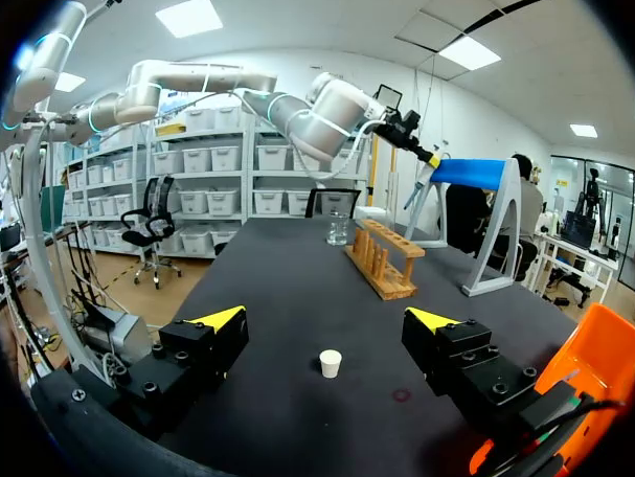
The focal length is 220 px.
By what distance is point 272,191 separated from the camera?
199.8 centimetres

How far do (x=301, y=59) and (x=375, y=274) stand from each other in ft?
9.32

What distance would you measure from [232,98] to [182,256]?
193.0cm

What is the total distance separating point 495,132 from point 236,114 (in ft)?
12.96

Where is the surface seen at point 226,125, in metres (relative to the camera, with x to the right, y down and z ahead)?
(-0.897, -1.094, 1.817)

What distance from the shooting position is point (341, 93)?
13.69 inches

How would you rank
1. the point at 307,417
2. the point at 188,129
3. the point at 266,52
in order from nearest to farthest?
1. the point at 307,417
2. the point at 188,129
3. the point at 266,52

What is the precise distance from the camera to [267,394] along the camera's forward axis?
167mm

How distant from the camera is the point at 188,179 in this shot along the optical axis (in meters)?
2.18

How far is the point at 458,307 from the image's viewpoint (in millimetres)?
304

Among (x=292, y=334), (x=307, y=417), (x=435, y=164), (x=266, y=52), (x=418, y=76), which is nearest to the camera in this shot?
(x=307, y=417)

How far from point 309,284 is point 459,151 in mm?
3339

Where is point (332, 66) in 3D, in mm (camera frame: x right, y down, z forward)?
(157, -2132, 2129)

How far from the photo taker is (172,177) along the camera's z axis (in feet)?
5.38

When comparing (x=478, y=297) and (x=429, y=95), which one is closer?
(x=478, y=297)

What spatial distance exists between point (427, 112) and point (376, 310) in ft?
10.19

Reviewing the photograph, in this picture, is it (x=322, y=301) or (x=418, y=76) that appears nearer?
(x=322, y=301)

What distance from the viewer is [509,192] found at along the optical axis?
28.6 centimetres

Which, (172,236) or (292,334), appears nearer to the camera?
(292,334)

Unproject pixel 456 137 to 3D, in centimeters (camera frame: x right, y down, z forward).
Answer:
(203.1, -148.1, 252.6)

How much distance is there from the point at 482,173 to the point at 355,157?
5.838 feet

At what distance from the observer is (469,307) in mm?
300

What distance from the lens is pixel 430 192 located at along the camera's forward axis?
271.0 cm
